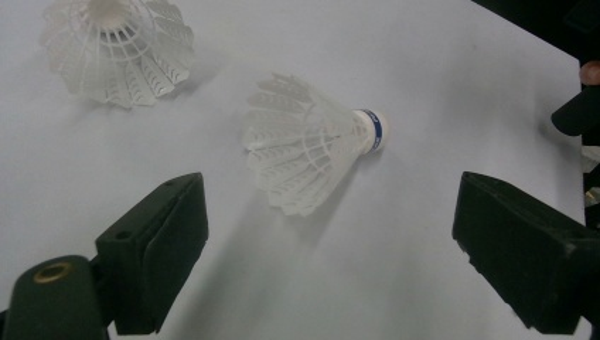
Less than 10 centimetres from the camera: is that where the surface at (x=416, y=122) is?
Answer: no
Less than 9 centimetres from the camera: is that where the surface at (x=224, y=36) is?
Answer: no
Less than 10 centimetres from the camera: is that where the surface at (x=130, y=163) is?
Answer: no
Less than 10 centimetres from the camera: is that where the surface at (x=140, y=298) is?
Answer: yes
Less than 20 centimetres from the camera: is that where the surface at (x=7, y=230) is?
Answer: yes
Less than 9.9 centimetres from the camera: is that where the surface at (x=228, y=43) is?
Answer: no
